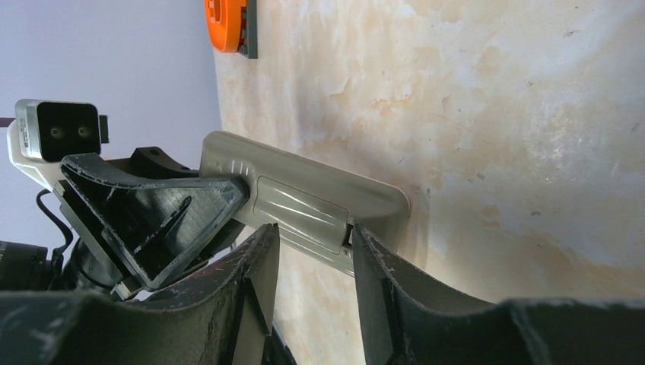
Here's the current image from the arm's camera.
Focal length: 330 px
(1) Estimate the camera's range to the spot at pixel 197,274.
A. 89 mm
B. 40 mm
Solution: A
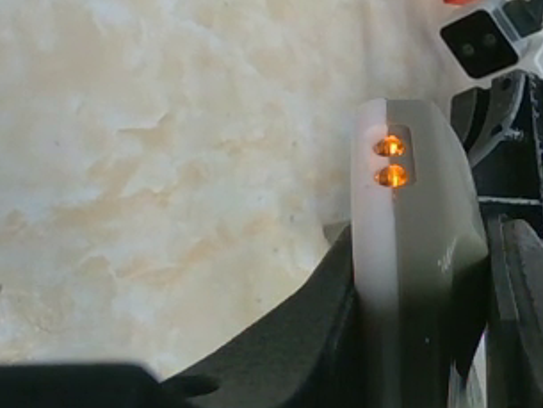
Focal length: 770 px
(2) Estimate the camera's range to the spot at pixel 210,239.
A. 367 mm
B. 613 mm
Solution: A
